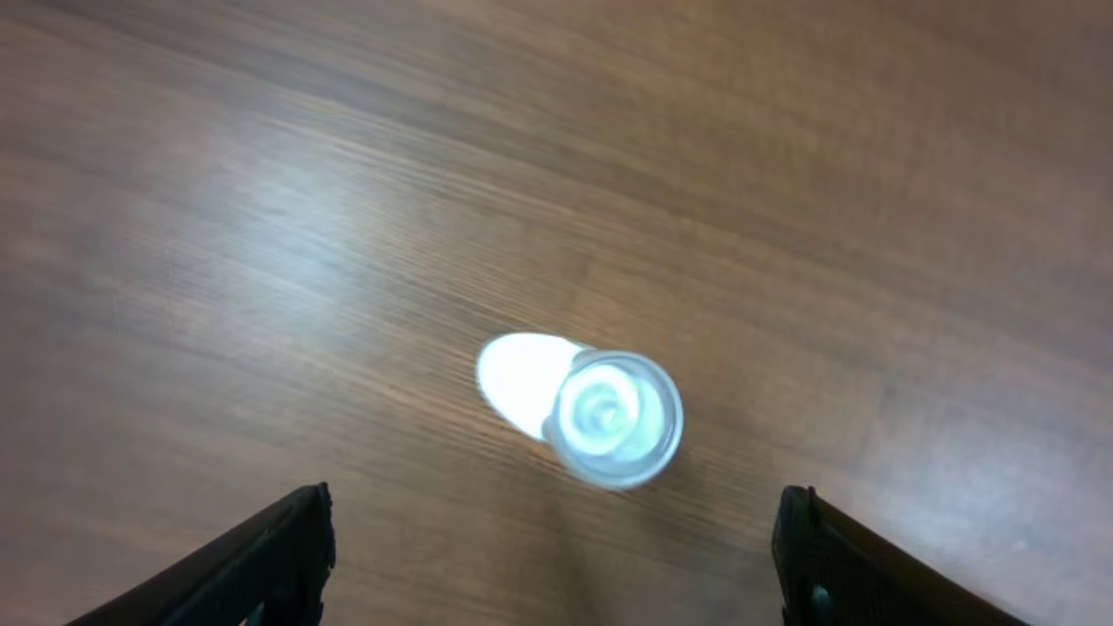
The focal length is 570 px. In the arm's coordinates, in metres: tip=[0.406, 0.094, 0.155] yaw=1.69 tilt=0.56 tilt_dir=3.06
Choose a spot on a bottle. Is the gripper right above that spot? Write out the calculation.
Bottle: pixel (588, 399)
Where the gripper would land: (510, 419)
Offset right in the picture ≈ 0.014 m
Offset up in the picture ≈ 0.016 m
Picture right, in the arm's axes = (cos(yaw), sin(yaw)) = (cos(1.69), sin(1.69)) = (-0.119, 0.993)
Picture up, in the arm's axes = (-sin(yaw), cos(yaw)) = (-0.993, -0.119)
Move = offset right · picture right + offset up · picture up = 0.014 · (-0.119, 0.993) + 0.016 · (-0.993, -0.119) = (-0.018, 0.012) m
Target = tip + move = (0.406, 0.094) + (-0.018, 0.012) = (0.388, 0.106) m
Distance to move = √((-0.018)² + 0.012²) = 0.022 m
Lined up (within 0.02 m)? 0.022 ≥ 0.02, so no
